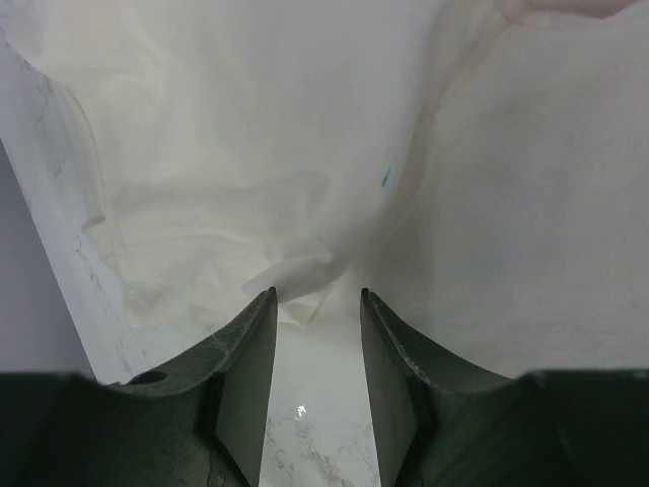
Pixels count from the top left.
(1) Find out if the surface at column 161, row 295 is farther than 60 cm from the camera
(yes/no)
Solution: no
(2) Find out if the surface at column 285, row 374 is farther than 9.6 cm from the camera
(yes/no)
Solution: yes
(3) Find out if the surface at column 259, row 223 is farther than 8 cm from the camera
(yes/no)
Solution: yes
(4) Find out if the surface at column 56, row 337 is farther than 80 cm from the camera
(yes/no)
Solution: no
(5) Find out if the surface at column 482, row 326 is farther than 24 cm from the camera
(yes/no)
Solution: no
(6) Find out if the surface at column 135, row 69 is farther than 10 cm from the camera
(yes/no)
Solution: yes
